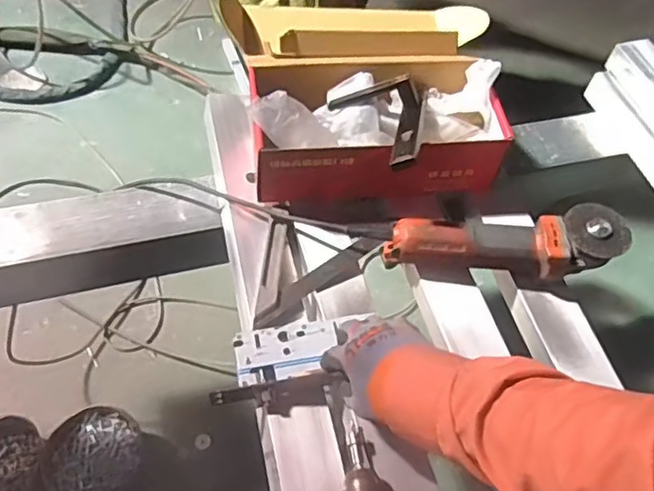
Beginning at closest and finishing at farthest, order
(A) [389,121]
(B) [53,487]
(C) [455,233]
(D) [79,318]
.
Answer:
1. (C) [455,233]
2. (A) [389,121]
3. (B) [53,487]
4. (D) [79,318]

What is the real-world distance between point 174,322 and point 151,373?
0.128m

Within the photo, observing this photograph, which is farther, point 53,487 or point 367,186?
point 53,487

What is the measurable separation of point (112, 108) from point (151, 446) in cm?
99.0

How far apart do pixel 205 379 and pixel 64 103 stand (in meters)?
0.956

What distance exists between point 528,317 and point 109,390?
867mm

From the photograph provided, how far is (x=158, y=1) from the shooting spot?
2.096 m

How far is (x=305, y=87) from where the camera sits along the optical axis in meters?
0.868

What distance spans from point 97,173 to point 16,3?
826mm

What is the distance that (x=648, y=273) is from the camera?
5.229 ft

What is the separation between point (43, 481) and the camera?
3.580 feet

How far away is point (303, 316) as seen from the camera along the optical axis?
748 millimetres

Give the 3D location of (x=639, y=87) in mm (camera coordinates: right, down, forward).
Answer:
(549, -278, 1063)

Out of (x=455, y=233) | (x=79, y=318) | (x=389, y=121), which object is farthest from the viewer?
(x=79, y=318)

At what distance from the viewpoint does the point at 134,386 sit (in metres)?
1.259

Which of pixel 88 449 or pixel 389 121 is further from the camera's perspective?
pixel 88 449

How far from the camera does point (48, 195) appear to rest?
5.110 ft

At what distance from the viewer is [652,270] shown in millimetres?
1591

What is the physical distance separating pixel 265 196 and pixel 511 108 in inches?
58.68

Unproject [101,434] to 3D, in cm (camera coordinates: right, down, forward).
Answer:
(-41.7, 34.9, 114.6)

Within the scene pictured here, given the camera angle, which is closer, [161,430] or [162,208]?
[162,208]

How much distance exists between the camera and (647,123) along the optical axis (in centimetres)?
101.1

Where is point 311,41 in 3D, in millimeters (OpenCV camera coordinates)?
(-23, -296, 888)
